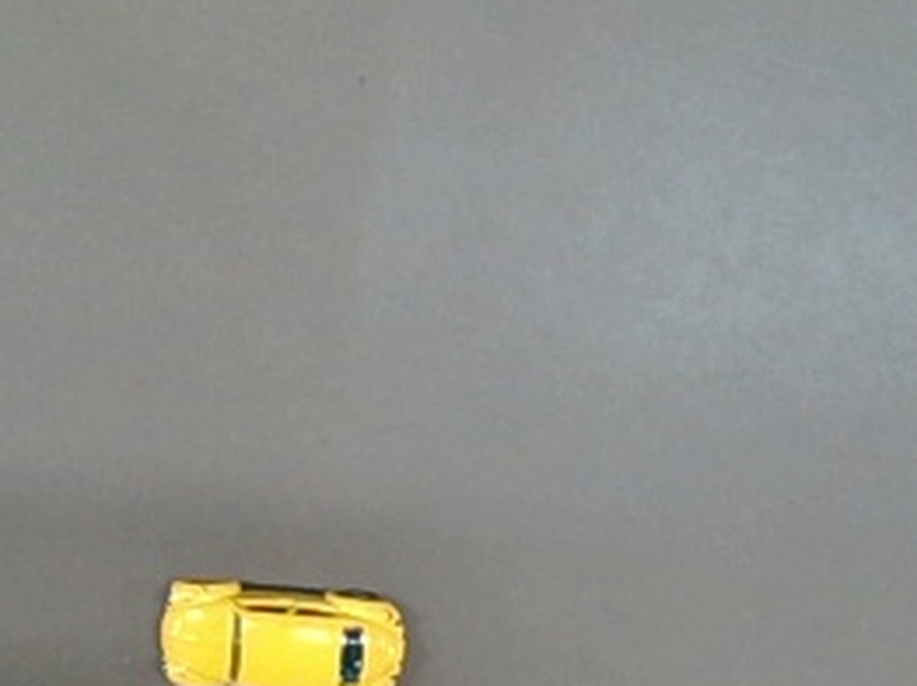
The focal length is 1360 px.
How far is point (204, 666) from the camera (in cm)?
58.7
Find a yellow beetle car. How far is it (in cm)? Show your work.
Location: (281, 645)
Endpoints: (158, 632), (406, 652)
Apparent span = √((406 − 158)² + (652 − 632)²) = 249 px
Physical span ≈ 10.8 cm
Depth = focal length × physical span / apparent span = 1360 × 10.8 / 249 = 59.0 cm
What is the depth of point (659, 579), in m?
0.60
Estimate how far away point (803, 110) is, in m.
0.56
